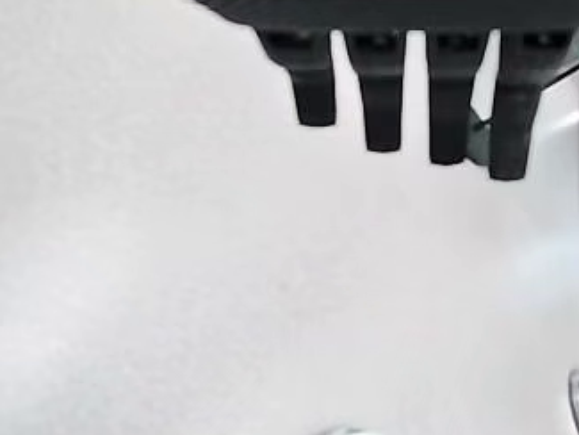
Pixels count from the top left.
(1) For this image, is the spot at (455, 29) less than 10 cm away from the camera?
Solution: yes
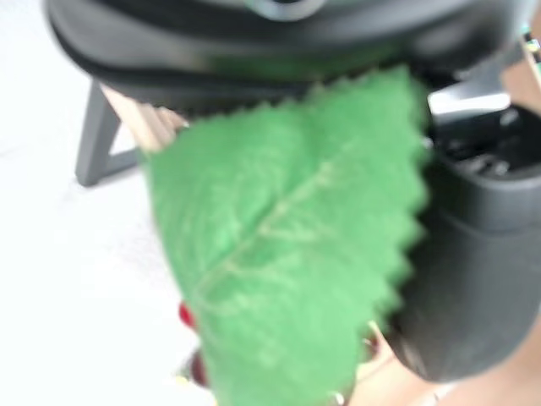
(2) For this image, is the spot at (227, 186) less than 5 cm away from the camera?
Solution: no
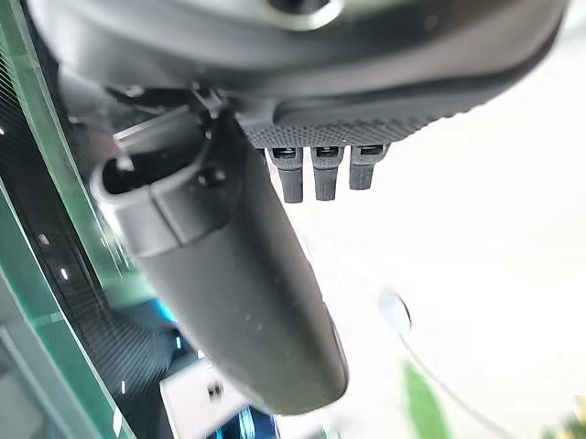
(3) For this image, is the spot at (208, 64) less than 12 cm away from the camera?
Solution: yes
